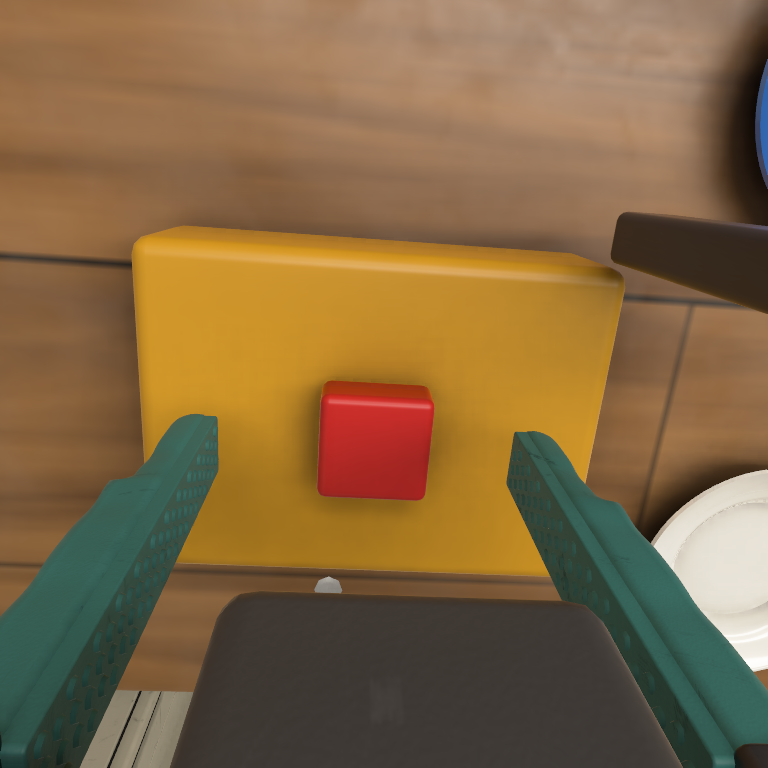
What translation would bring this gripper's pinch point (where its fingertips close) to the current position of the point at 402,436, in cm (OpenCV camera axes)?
(1.1, -0.2, 2.1)

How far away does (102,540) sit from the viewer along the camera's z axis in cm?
10.4

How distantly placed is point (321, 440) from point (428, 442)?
0.111ft

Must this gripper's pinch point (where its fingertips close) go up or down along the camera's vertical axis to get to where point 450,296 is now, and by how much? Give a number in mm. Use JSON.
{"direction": "up", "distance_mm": 47}

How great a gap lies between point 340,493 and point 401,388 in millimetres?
39

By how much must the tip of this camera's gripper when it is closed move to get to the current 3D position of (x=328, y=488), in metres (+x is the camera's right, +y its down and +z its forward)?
(-0.013, 0.015, 0.026)

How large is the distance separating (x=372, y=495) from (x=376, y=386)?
3.5 cm

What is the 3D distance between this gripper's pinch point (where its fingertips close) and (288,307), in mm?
55

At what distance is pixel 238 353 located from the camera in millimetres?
196

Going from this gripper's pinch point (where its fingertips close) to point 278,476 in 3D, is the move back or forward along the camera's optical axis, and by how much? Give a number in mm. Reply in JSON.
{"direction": "forward", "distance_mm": 43}

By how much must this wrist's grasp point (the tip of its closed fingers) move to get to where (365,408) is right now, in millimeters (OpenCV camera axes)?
(-1, -11, 18)

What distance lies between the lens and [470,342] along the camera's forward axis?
0.198 meters

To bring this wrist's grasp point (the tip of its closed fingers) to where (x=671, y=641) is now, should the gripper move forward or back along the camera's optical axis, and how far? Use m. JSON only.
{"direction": "back", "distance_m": 0.077}

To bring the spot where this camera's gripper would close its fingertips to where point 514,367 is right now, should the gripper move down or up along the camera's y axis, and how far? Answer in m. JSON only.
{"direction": "up", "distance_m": 0.024}

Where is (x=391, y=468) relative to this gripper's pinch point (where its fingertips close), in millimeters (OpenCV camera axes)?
(7, 8, 25)

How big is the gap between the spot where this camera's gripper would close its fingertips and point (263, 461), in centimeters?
5.6

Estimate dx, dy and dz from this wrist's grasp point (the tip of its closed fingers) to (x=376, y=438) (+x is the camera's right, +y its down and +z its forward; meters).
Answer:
(0.003, -0.001, 0.021)

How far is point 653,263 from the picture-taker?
0.528 feet

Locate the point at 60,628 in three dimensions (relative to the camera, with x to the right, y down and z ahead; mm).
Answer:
(-46, 34, 84)

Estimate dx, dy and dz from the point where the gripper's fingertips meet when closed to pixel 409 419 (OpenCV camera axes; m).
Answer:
(0.013, -0.008, 0.019)
